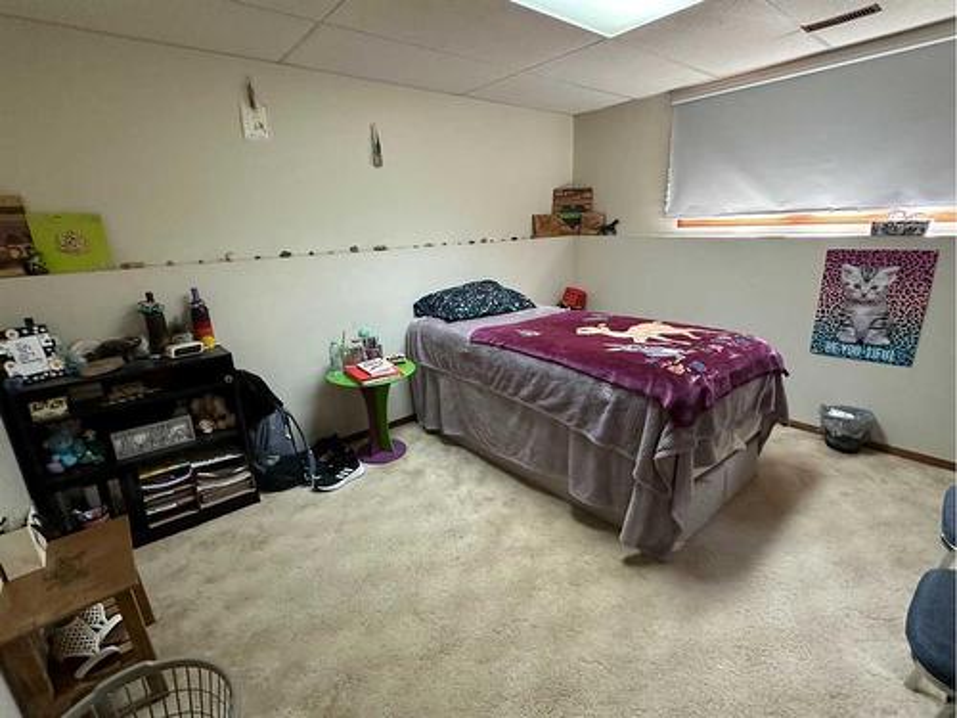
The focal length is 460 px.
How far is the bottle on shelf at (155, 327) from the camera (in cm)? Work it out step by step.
Opposite edges: (147, 291), (162, 354)
True size parallel to the image plane ≈ 31.2 cm
Size in pixels = √((162 - 147)² + (354 - 291)²) = 65 px
Depth = focal length · true size / size in pixels = 460 · 31.2 / 65 = 220.8 cm
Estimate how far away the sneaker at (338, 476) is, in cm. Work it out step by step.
Opposite edges: (313, 490), (361, 461)
True size parallel to the image plane ≈ 31.7 cm
Size in pixels = √((361 - 313)² + (490 - 461)²) = 56 px
Depth = focal length · true size / size in pixels = 460 · 31.7 / 56 = 260.4 cm
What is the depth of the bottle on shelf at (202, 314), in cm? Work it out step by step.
Opposite edges: (195, 287), (206, 348)
True size parallel to the image plane ≈ 31.2 cm
Size in pixels = √((206 - 195)² + (348 - 287)²) = 62 px
Depth = focal length · true size / size in pixels = 460 · 31.2 / 62 = 231.5 cm
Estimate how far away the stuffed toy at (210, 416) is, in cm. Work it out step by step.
Opposite edges: (195, 425), (234, 413)
True size parallel to the image plane ≈ 20.9 cm
Size in pixels = √((234 - 195)² + (425 - 413)²) = 41 px
Depth = focal length · true size / size in pixels = 460 · 20.9 / 41 = 234.5 cm
